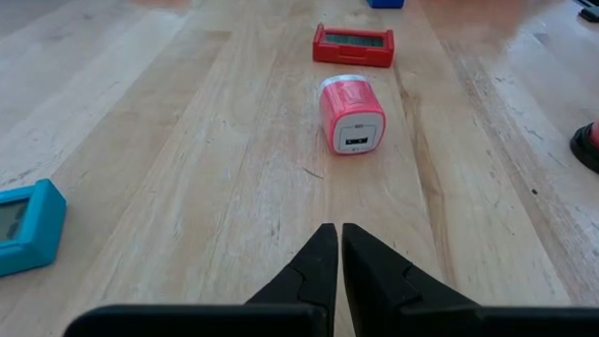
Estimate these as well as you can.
Which has the lower depth value, the spot at pixel 554,108 or the pink charger block seen at 353,114?
(1) the pink charger block seen at 353,114
(2) the spot at pixel 554,108
Answer: (1)
distance from camera to the spot at pixel 570,161?
(1) 2.4 in
(2) 7.1 in
(3) 4.1 in
Answer: (2)
Looking from the camera, how much further away is the spot at pixel 427,29 than the spot at pixel 444,87?
(1) 3.0 in
(2) 1.9 in
Answer: (1)
the depth at the spot at pixel 474,214?
(1) 20.2 in
(2) 6.0 in
(3) 9.0 in
(4) 13.5 in
Answer: (2)
